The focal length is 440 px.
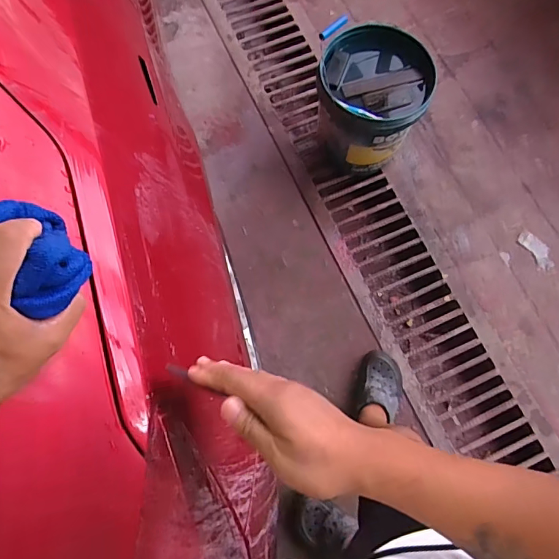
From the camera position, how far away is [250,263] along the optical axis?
4.504 ft

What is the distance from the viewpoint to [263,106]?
5.159 ft

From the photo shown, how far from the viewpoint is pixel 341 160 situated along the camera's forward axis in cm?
138.5

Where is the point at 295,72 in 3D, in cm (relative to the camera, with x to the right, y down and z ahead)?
(6.3, -80.1, 170.9)

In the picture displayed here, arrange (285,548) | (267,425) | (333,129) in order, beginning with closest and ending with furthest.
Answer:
(267,425) < (285,548) < (333,129)

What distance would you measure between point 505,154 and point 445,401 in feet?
2.932

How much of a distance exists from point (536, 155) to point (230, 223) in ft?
3.608

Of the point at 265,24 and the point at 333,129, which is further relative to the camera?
the point at 265,24

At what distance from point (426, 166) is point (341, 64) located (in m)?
0.478

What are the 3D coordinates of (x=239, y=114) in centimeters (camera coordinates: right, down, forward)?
(-14.1, -58.9, 157.3)

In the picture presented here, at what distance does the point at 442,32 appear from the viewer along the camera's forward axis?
177.4 centimetres

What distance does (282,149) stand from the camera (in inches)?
58.72

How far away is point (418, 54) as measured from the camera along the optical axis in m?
1.289

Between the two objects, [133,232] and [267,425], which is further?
[133,232]

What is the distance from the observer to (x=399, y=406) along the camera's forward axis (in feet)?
4.054

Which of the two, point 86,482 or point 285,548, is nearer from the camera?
point 86,482

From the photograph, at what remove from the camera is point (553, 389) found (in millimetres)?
1284

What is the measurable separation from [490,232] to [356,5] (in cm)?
112.4

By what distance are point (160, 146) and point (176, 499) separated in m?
0.418

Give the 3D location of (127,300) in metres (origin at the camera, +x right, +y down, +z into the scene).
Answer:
(-0.147, 0.020, 0.428)

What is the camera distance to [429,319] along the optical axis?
4.630 feet

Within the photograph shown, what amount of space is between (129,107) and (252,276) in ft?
2.797

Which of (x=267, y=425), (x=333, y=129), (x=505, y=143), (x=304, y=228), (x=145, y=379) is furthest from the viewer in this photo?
(x=505, y=143)
